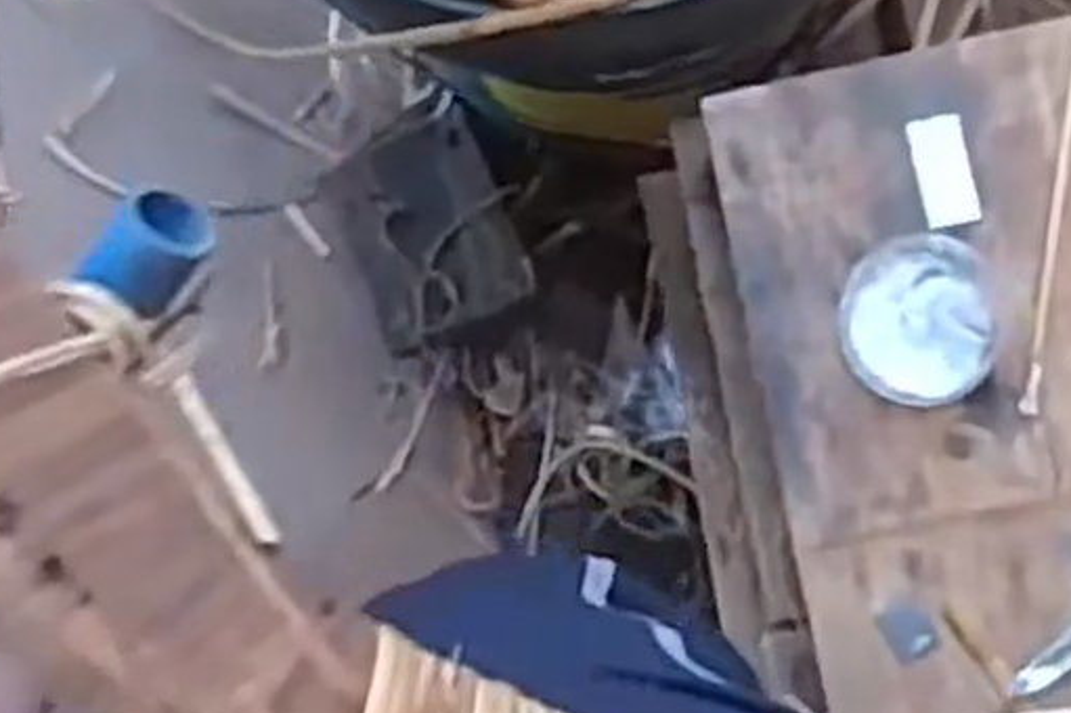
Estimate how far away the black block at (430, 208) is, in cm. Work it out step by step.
Edge pixels: (394, 126), (483, 337)
Physical span ≈ 12.4 cm
Apparent span = sqrt((483 - 394)^2 + (337 - 126)^2) = 229 px
Focal length ≈ 1570 px
Depth = focal length * physical span / apparent span = 1570 * 12.4 / 229 = 85.0 cm
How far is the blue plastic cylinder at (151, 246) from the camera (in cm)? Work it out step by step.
Edge pixels: (186, 197), (117, 302)
Physical span ≈ 3.3 cm
Apparent span = sqrt((186 - 117)^2 + (302 - 197)^2) = 126 px
Depth = focal length * physical span / apparent span = 1570 * 3.3 / 126 = 41.1 cm
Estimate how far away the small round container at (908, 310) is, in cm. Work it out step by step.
Edge pixels: (917, 232), (917, 408)
Physical span ≈ 6.1 cm
Apparent span = 408 - 232 = 176 px
Depth = focal length * physical span / apparent span = 1570 * 6.1 / 176 = 54.4 cm
